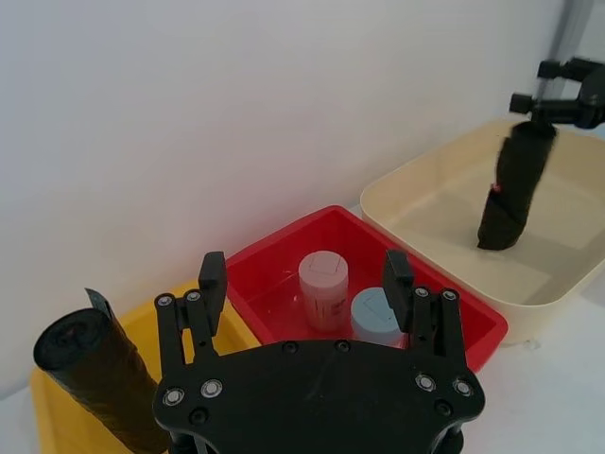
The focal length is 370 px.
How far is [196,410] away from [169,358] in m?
0.03

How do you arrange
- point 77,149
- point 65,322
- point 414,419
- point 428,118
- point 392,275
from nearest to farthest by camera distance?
point 414,419
point 392,275
point 65,322
point 77,149
point 428,118

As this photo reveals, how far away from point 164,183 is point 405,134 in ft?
1.22

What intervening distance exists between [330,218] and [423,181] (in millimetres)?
185

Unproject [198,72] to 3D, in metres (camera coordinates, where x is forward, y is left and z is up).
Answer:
(0.352, 0.098, 0.148)

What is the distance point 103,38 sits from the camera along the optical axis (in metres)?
0.30

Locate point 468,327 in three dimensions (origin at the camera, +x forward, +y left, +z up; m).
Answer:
(0.358, -0.161, -0.096)

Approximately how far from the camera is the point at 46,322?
383 mm

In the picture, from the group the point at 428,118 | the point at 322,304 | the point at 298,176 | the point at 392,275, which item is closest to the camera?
the point at 392,275

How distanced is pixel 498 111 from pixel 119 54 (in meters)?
0.66

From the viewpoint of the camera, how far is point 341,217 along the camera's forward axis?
46.8 centimetres

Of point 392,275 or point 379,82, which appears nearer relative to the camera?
point 392,275

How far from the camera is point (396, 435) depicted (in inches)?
3.62

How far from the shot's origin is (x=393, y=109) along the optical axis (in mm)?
533

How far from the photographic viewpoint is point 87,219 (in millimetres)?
358

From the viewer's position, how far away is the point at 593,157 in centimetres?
55.3

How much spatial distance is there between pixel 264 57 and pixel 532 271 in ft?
1.36

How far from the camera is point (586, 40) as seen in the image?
25.57 inches

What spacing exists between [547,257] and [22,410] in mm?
637

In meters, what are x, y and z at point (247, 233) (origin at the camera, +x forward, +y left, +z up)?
(0.486, 0.071, -0.006)

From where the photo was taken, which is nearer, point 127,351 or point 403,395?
point 403,395

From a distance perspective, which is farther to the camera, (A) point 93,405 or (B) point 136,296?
(B) point 136,296

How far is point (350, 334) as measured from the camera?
420 mm
